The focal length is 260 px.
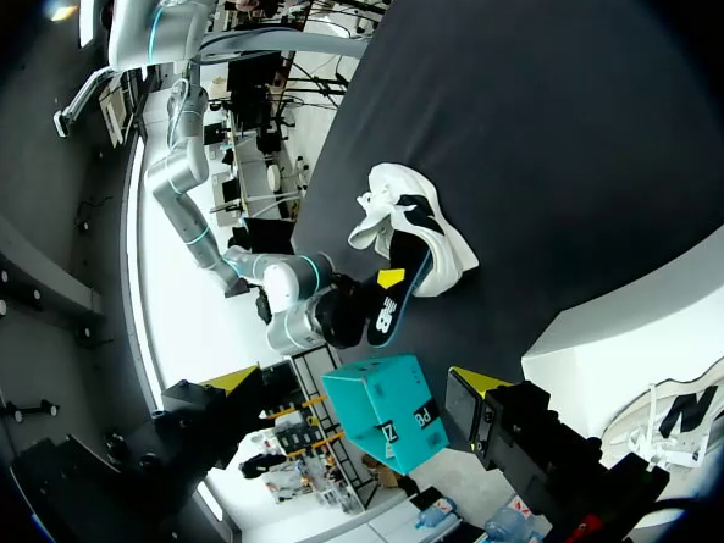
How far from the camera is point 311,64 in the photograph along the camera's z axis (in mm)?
2179

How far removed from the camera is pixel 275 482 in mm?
2448

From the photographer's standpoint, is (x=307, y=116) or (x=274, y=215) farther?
(x=274, y=215)

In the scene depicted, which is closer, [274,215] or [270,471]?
[270,471]

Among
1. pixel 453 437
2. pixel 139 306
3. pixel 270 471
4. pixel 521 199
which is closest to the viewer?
pixel 521 199

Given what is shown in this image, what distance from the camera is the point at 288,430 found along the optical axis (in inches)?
96.29

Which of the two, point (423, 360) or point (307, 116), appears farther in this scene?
point (307, 116)

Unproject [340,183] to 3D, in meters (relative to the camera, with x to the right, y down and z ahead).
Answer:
(-0.064, -0.259, 0.729)

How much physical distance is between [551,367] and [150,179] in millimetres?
835

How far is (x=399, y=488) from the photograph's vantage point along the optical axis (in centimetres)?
253.7

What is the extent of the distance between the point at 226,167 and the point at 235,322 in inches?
103.39

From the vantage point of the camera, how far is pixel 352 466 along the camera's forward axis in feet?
9.618

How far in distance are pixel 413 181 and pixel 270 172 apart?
9.183 ft

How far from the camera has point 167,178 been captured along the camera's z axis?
486 millimetres

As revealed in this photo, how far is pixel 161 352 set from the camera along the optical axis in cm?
249.3

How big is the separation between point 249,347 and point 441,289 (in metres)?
3.198

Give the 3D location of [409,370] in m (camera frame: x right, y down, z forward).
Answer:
(0.117, 0.241, 0.591)

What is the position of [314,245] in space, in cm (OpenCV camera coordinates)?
(-19.3, -10.4, 103.4)

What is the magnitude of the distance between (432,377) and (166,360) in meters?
3.432

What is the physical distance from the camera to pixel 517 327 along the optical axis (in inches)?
13.85

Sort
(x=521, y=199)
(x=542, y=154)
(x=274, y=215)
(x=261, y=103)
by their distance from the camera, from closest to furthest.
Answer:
(x=542, y=154) → (x=521, y=199) → (x=261, y=103) → (x=274, y=215)

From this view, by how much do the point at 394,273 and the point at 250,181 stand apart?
161.21 inches

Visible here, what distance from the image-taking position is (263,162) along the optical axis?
395.0 centimetres
